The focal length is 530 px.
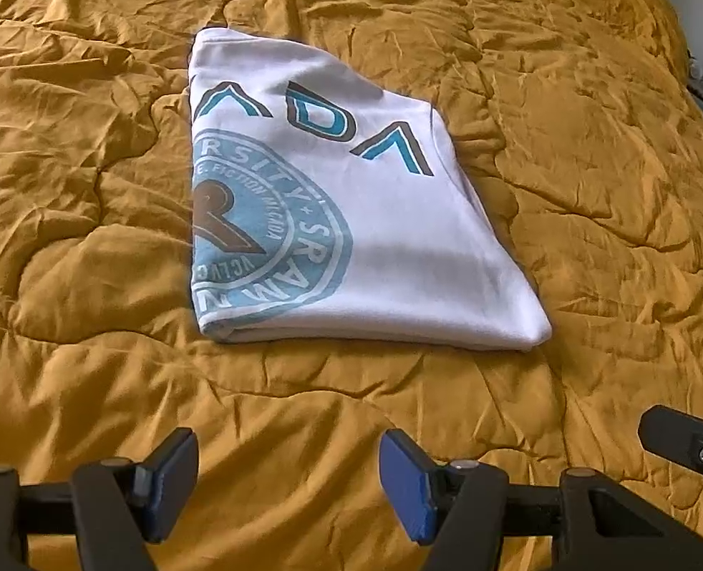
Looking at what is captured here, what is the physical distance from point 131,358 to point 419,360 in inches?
6.73

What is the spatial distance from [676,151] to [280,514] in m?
0.958

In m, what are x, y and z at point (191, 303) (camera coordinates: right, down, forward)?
(-0.091, 0.010, 0.298)

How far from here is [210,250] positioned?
31.8 centimetres

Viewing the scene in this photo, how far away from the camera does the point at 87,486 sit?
82 mm

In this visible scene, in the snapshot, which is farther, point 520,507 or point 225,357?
point 225,357

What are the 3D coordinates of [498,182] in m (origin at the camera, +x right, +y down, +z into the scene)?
(0.156, -0.109, 0.546)

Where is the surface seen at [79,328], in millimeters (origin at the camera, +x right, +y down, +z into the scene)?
(-140, 21, 252)

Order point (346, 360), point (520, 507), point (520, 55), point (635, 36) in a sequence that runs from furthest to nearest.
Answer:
1. point (635, 36)
2. point (520, 55)
3. point (346, 360)
4. point (520, 507)

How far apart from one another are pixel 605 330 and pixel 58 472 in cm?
43.9

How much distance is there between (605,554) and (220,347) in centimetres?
24.5

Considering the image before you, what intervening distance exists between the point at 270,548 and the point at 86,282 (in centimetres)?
16.8

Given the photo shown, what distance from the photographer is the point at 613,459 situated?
338 millimetres

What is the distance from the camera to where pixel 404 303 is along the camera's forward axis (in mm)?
345

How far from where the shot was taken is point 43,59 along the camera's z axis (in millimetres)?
392

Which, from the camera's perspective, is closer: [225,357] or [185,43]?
[225,357]

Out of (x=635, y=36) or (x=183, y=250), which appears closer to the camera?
(x=183, y=250)

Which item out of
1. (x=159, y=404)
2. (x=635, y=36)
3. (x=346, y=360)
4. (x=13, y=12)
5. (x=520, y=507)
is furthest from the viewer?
(x=635, y=36)

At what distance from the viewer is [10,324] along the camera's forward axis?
236 millimetres

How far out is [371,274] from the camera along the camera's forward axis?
1.161 ft

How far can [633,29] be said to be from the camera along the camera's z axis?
1.324m

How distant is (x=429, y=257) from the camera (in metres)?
0.383

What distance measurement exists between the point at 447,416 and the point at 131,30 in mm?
465
